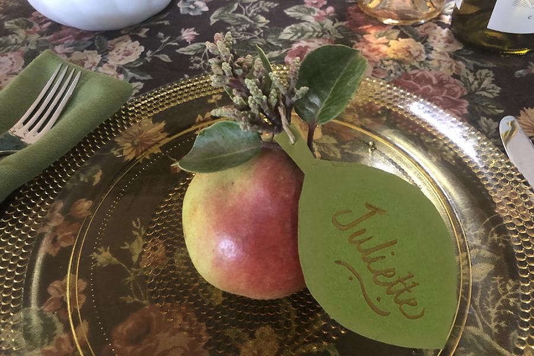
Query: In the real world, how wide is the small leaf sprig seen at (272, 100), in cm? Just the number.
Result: 6.7
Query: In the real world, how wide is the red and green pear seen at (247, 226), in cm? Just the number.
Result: 6.5
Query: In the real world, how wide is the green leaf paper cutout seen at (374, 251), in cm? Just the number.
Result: 7.0
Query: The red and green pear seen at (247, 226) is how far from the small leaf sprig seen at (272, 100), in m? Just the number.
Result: 0.061
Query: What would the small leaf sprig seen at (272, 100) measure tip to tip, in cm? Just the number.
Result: 10.2
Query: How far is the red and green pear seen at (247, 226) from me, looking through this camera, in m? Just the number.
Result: 0.293
